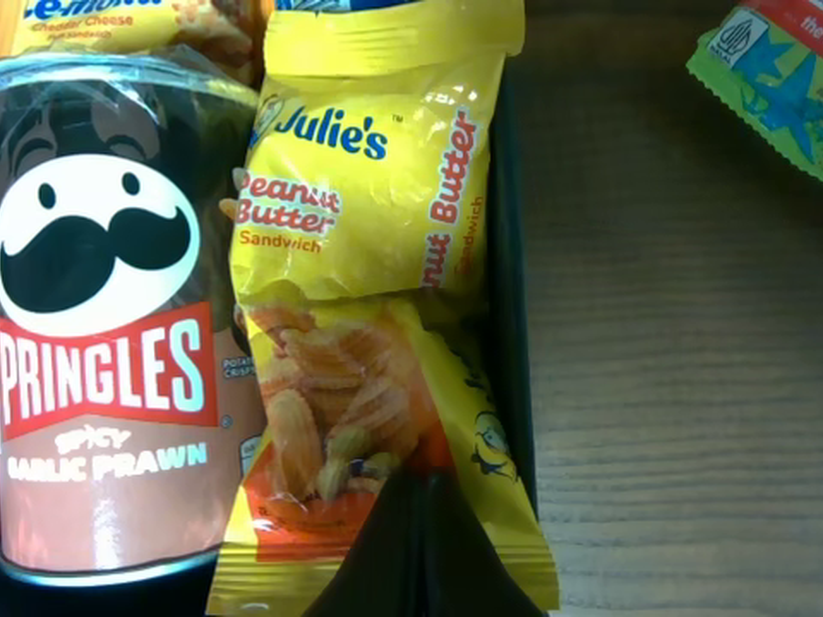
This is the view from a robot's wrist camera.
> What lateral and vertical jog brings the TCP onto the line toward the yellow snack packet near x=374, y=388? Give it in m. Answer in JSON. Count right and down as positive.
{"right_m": -0.007, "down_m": -0.018}
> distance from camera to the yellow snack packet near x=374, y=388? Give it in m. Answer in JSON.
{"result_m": 0.097}
